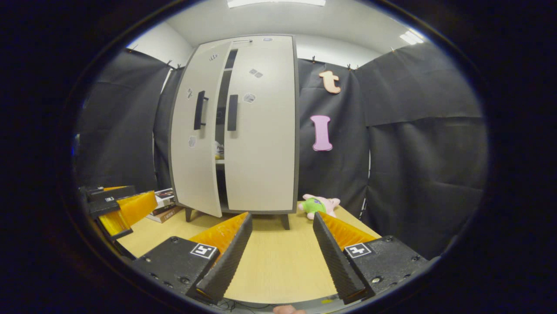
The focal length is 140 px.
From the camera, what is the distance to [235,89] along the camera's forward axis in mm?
422

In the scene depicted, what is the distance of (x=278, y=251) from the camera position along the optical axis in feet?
1.233

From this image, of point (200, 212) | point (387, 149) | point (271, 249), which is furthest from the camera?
point (387, 149)

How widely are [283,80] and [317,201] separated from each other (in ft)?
2.213

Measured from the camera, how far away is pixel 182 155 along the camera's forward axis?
1.323 feet

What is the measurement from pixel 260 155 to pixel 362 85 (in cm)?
116.2

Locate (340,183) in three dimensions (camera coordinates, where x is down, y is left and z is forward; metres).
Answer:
(0.210, -0.485, 1.033)

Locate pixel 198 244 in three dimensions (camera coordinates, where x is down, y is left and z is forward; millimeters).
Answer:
(65, 55, 66)

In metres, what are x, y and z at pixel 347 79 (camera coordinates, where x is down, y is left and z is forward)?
(-0.814, -0.600, 0.936)

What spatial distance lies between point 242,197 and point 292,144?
28.2cm

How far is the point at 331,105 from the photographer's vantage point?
3.130 ft

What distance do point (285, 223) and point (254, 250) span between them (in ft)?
0.684

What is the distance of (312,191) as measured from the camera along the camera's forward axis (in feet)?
3.364

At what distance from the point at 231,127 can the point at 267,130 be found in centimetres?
12.1

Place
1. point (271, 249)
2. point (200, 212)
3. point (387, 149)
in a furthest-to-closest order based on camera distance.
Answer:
point (387, 149) → point (200, 212) → point (271, 249)

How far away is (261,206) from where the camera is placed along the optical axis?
0.491 m

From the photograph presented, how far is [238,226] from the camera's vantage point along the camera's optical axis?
0.115 meters

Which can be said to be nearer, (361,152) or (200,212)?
(200,212)

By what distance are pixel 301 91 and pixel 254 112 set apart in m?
0.689

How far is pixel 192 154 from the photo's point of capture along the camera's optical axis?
38.2 centimetres

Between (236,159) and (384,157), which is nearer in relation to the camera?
(236,159)

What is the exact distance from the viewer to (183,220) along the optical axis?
482 millimetres

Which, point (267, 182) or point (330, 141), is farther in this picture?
point (330, 141)
